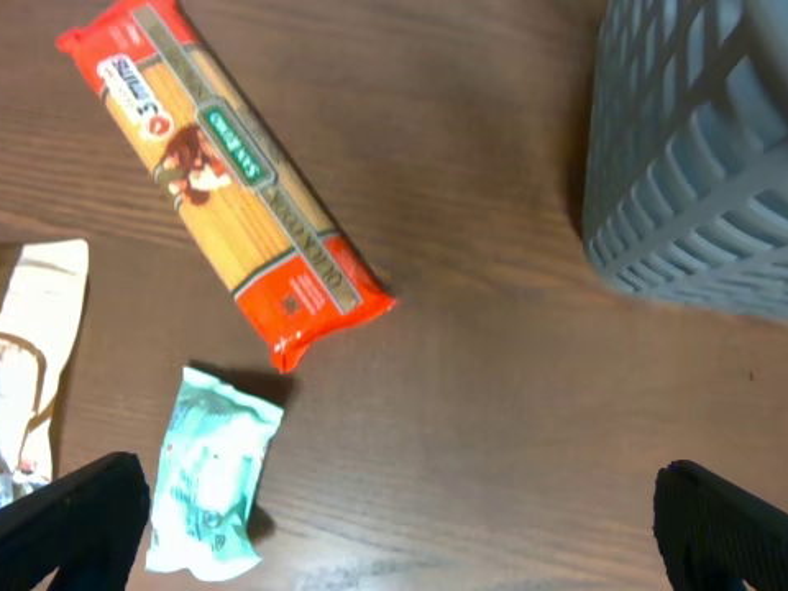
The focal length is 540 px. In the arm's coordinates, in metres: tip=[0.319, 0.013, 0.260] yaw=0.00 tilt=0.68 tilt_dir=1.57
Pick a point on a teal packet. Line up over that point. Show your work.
Teal packet: at (225, 421)
Going straight down, the gripper lands at: (395, 435)
Gap right in the picture ≈ -0.103 m
Gap up in the picture ≈ 0.009 m
Picture right, in the arm's axes = (cos(yaw), sin(yaw)) = (cos(0.00), sin(0.00)) = (1.000, 0.000)
Picture up, in the arm's axes = (-sin(yaw), cos(yaw)) = (0.000, 1.000)
Move = gap right * picture right + gap up * picture up = -0.103 * (1.000, 0.000) + 0.009 * (0.000, 1.000) = (-0.103, 0.009) m
Goal = tip + move = (0.319, 0.013) + (-0.103, 0.009) = (0.216, 0.022) m
Distance to move = sqrt((-0.103)^2 + 0.009^2) = 0.103 m
Lined up before the move (within 0.02 m)? 0.103 >= 0.02, so no
